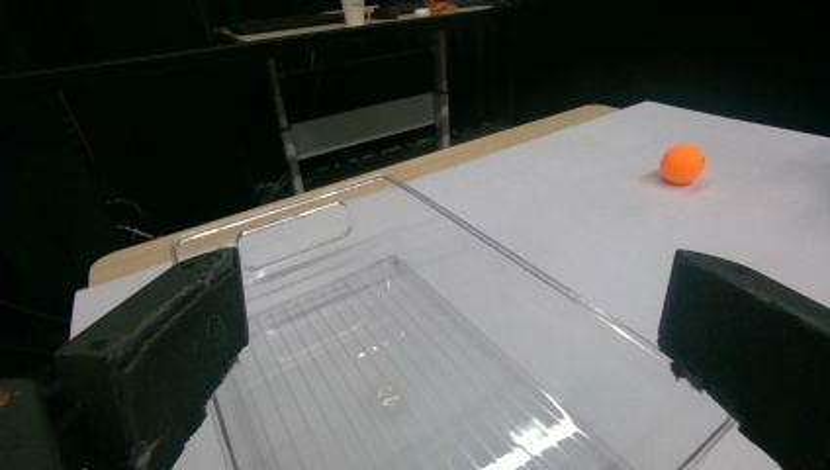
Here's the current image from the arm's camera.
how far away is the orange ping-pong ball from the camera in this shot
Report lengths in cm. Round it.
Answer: Around 44 centimetres
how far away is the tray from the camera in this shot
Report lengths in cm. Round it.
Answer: Around 27 centimetres
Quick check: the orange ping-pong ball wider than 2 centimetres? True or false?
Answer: True
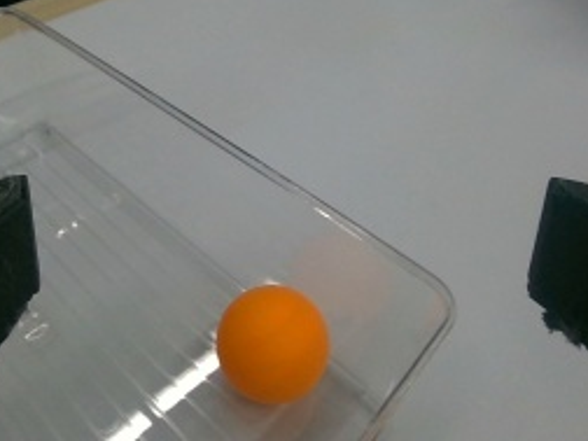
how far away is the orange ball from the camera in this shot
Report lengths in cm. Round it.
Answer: Around 17 centimetres
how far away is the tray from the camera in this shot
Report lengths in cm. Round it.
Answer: Around 26 centimetres
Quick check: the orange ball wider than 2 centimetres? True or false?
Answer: True
